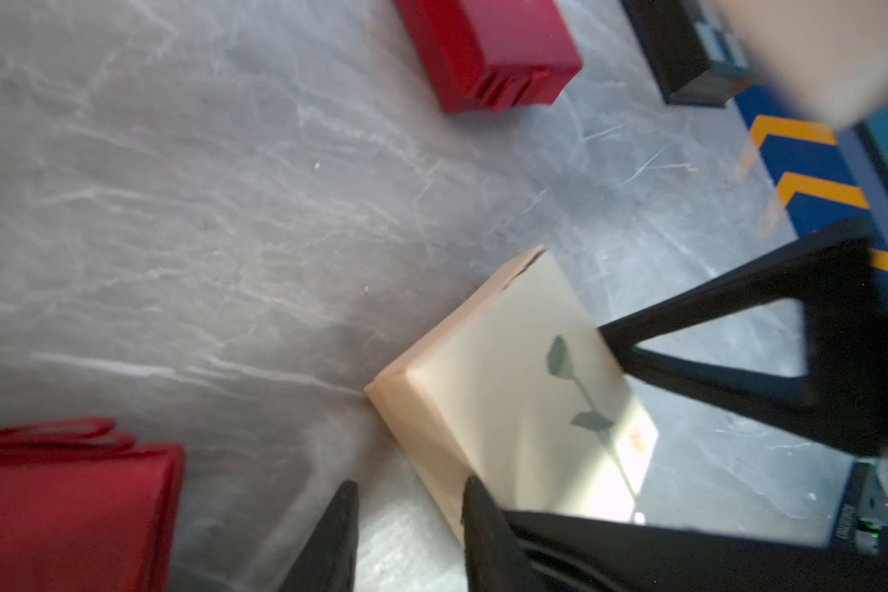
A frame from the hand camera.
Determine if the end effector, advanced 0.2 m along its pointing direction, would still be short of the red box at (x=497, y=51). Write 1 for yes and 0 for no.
0
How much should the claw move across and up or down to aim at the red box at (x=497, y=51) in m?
Right: 0.039 m, up: 0.112 m
